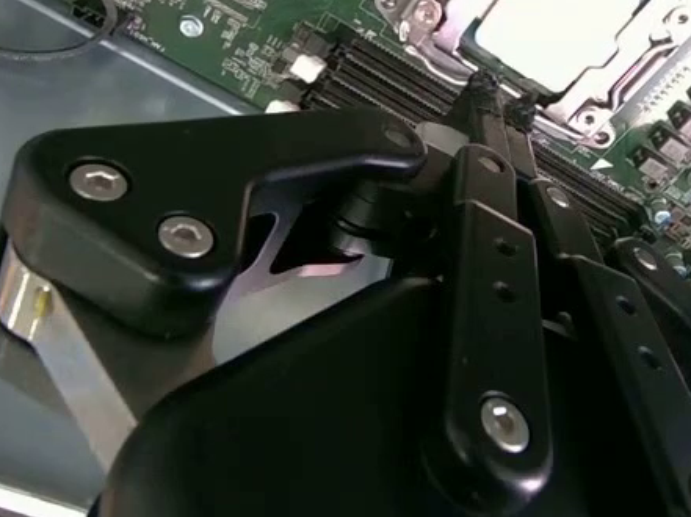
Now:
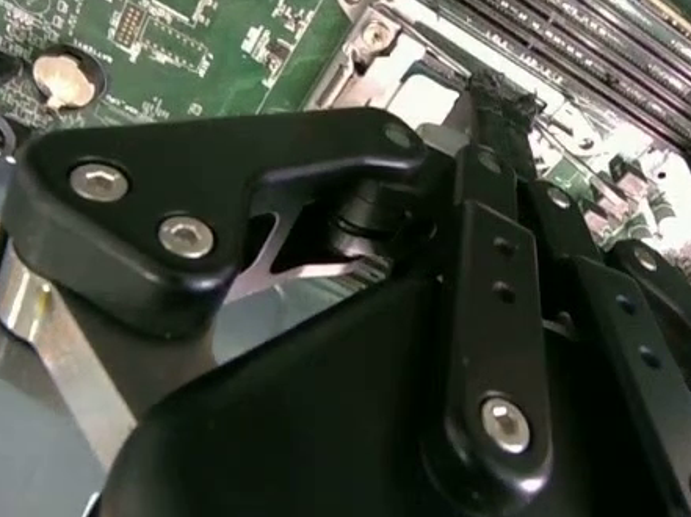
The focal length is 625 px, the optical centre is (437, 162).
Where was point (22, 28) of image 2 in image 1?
out of view
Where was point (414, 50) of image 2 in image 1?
out of view
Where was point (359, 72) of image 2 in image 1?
out of view
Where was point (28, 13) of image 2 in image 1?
out of view
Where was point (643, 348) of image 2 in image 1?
on the gripper
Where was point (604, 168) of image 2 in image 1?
out of view
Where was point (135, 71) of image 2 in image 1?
out of view
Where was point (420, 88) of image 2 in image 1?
out of view
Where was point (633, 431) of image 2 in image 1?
on the gripper
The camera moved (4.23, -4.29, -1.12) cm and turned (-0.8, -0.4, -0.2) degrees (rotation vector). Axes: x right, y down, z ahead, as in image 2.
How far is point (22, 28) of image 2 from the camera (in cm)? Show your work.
Same point in image 1: out of view, so can't triangulate
Depth by eye ≈ 20.2 cm
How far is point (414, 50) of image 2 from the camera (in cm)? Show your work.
Same point in image 1: out of view, so can't triangulate
Depth by eye ≈ 19.2 cm
